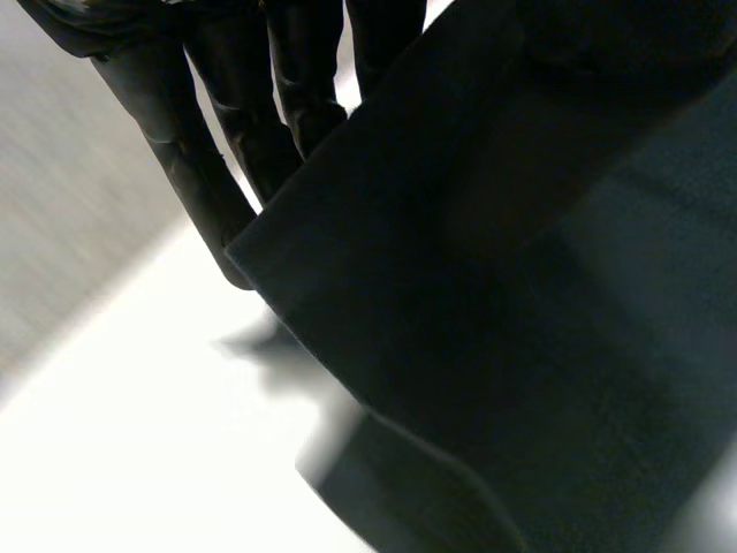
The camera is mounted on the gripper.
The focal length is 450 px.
Operator: the camera and the point at (48, 403) less than 100 centimetres apart? Reply YES or NO.
Robot: YES.
Operator: the camera and the point at (61, 224) less than 100 centimetres apart? Reply YES or NO.
Robot: YES.
Operator: the camera and the point at (28, 259) less than 30 centimetres apart? Reply YES or NO.
Robot: NO.
Operator: the camera and the point at (33, 235) less than 30 centimetres apart? Reply YES or NO.
Robot: NO.
Operator: the camera and the point at (52, 157) less than 80 centimetres apart? Reply YES or NO.
Robot: YES.
Operator: the camera and the point at (28, 84) less than 130 centimetres apart? Reply YES or NO.
Robot: YES.
Operator: I'd like the distance from the camera to the point at (25, 274).
Robot: Estimated at 60.0 centimetres.
Operator: Between the point at (52, 157) and the point at (61, 224), what's the distance?
Robot: It's about 8.7 centimetres.
